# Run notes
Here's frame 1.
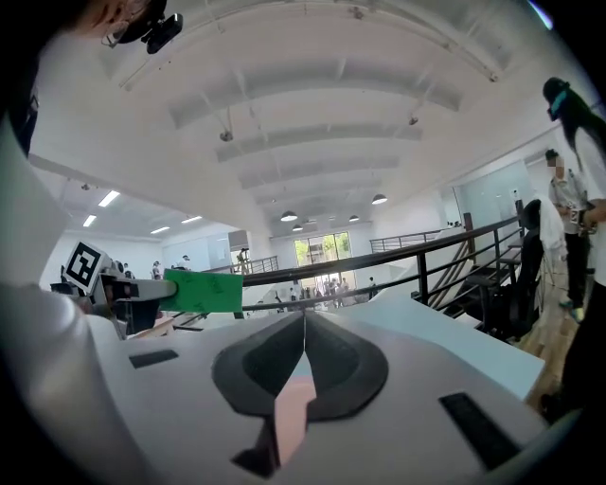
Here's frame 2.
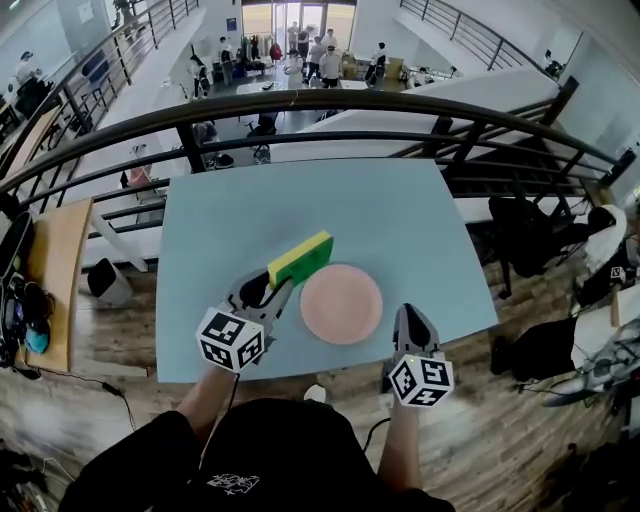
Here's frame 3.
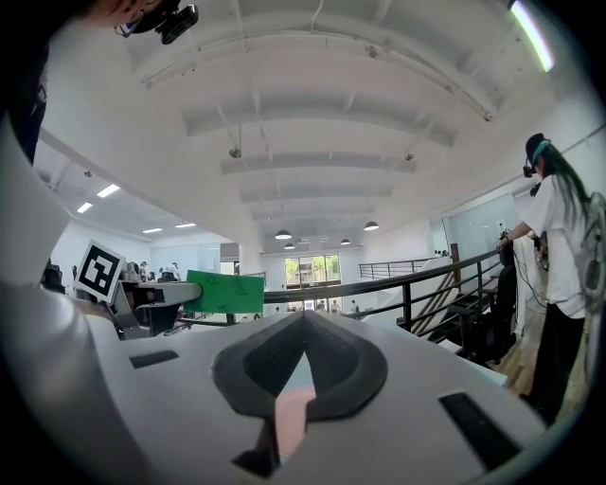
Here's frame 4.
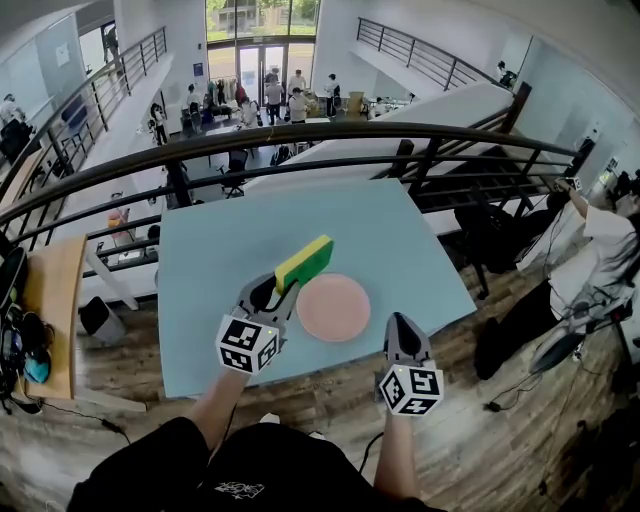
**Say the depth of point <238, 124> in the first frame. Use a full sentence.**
The picture puts point <238, 124> in the first frame at a depth of 2.22 metres.

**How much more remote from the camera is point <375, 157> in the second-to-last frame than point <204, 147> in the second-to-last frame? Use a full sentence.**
With point <204, 147> in the second-to-last frame set to zero depth, point <375, 157> in the second-to-last frame sits at 0.84 metres.

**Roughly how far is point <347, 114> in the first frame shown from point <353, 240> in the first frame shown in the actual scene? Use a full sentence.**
The distance from point <347, 114> in the first frame shown to point <353, 240> in the first frame shown is 5.69 metres.

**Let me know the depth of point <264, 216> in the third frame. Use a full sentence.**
The camera is separated from point <264, 216> in the third frame by 5.62 metres.

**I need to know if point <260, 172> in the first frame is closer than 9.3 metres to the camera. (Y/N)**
Y

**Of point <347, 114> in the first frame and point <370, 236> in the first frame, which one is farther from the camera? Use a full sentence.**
Of point <370, 236> in the first frame and point <347, 114> in the first frame, the one farther from the camera is point <370, 236> in the first frame.

